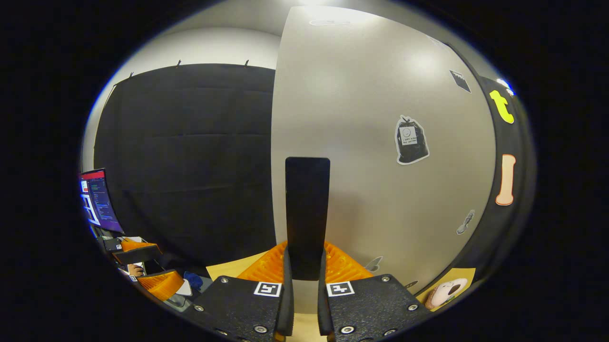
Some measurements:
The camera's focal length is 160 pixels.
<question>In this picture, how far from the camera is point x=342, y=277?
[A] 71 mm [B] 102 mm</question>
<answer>[A] 71 mm</answer>
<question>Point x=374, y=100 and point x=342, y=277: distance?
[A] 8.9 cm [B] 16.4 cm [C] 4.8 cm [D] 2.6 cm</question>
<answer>[B] 16.4 cm</answer>
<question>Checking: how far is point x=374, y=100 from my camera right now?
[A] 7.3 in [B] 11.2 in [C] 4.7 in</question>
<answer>[C] 4.7 in</answer>
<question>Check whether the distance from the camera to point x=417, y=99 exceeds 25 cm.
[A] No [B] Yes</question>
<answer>[A] No</answer>
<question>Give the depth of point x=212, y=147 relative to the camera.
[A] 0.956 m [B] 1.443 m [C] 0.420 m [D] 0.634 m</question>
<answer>[D] 0.634 m</answer>
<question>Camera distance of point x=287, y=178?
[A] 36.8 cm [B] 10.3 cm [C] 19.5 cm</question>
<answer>[B] 10.3 cm</answer>
